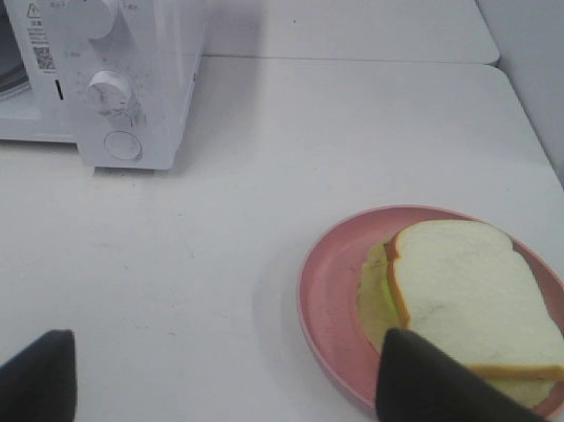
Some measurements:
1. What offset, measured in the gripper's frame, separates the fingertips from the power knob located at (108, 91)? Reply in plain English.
Roughly 94 millimetres to the left, 25 millimetres up and 356 millimetres forward.
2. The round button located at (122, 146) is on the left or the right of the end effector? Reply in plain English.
Left, as far as I can tell.
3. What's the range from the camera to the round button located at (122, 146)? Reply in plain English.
It's 507 millimetres away.
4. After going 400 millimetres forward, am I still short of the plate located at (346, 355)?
no
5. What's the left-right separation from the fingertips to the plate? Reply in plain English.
Roughly 95 millimetres to the right for the plate.
